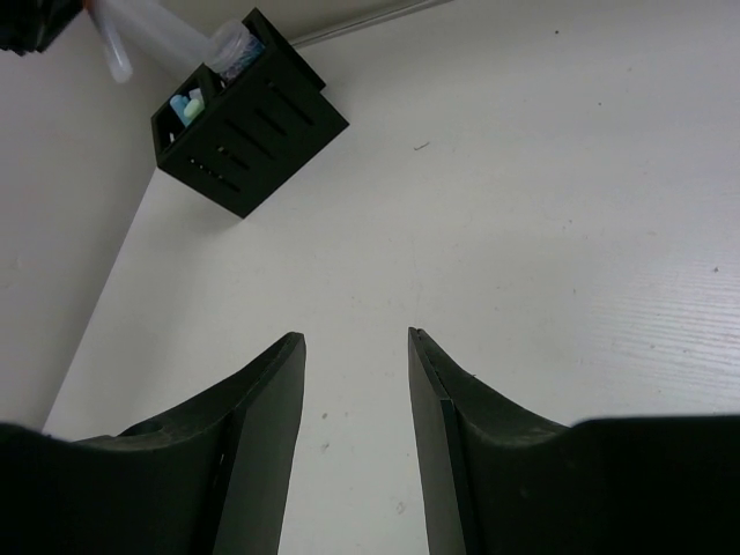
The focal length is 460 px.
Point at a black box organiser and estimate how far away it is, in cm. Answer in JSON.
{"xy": [263, 124], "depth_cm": 50.9}
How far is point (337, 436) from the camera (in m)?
0.406
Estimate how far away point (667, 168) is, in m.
0.333
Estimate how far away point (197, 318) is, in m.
0.581
